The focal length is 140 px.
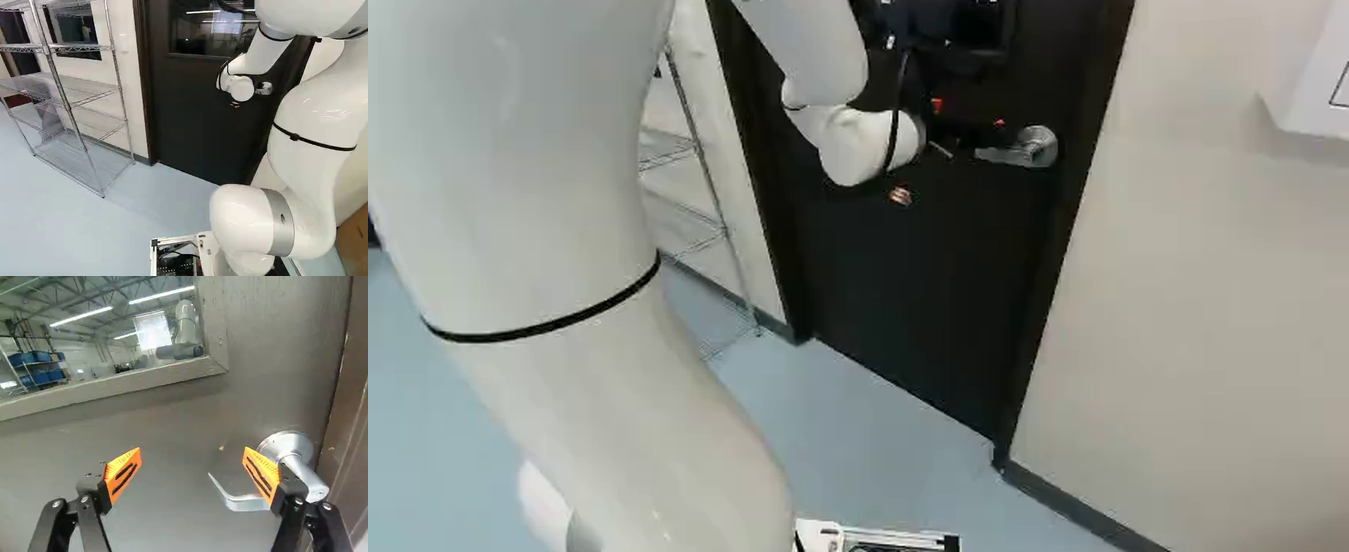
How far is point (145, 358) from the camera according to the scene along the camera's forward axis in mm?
172

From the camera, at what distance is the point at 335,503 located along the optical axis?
20.2 cm

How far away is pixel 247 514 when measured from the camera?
0.276 meters

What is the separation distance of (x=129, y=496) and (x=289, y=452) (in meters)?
0.281

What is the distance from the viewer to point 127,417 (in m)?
0.194

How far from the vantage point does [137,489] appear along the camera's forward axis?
0.246 m

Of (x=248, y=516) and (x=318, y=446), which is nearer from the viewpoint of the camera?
(x=318, y=446)

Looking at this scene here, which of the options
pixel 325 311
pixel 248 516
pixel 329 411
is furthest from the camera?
pixel 248 516

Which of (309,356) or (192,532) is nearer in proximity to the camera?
(309,356)

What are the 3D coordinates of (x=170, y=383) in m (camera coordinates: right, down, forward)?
(-0.023, -0.046, 0.171)

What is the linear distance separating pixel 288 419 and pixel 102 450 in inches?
11.18

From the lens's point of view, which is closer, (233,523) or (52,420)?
(52,420)

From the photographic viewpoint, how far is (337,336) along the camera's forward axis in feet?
0.502

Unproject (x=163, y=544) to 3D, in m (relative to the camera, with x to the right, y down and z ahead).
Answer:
(-0.056, 0.286, 0.311)

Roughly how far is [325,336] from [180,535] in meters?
0.417

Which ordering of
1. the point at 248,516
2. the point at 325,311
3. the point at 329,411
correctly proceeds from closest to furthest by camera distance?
the point at 325,311 < the point at 329,411 < the point at 248,516

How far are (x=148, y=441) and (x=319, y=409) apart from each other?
25.0 centimetres

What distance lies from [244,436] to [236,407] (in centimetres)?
4.9

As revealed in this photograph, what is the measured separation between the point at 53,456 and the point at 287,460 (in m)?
0.361

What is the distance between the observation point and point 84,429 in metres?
0.200

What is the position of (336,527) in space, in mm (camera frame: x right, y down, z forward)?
(95, 69, 83)

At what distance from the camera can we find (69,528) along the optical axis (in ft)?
0.336

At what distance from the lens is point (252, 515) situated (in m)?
0.277
